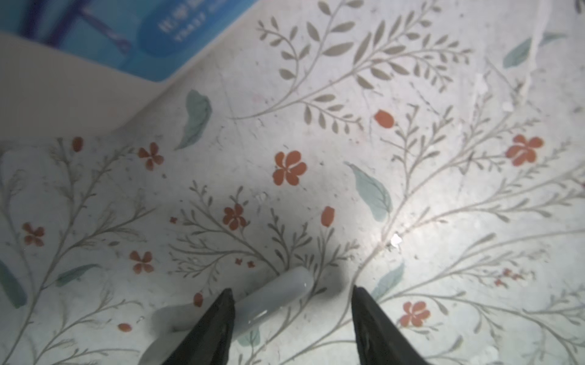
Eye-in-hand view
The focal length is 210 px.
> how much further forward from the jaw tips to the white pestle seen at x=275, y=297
0.4 inches.
